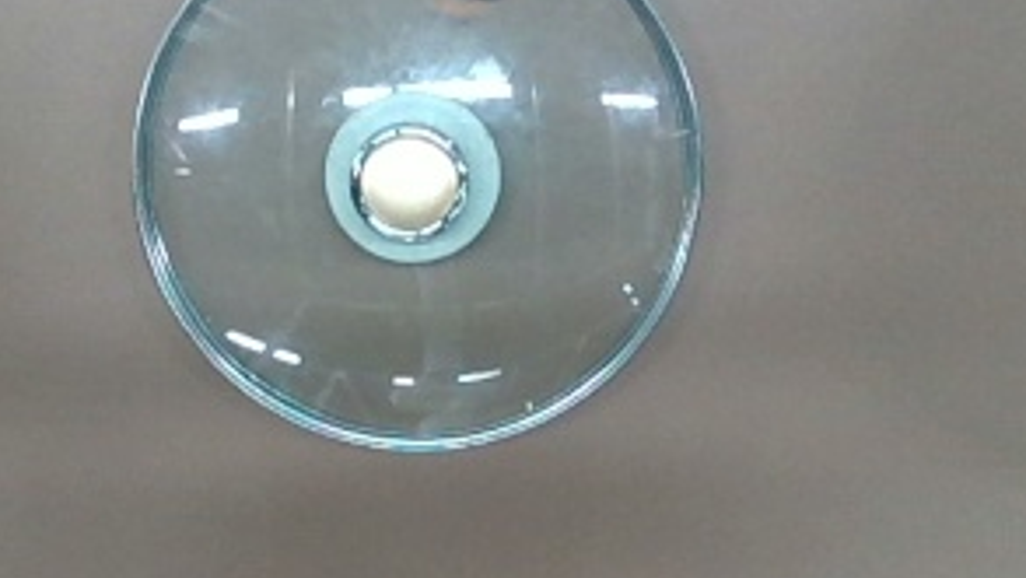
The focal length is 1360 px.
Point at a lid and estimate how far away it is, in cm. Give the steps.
Pixel: (421, 117)
Edge pixels: (138, 168), (698, 168)
Apparent span = 698 − 138 = 560 px
Actual span ≈ 23.5 cm
Distance = focal length × actual span ÷ apparent span = 1360 × 23.5 ÷ 560 = 57.1 cm
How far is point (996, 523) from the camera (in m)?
0.579
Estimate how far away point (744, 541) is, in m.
0.585
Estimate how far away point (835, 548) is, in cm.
58.3
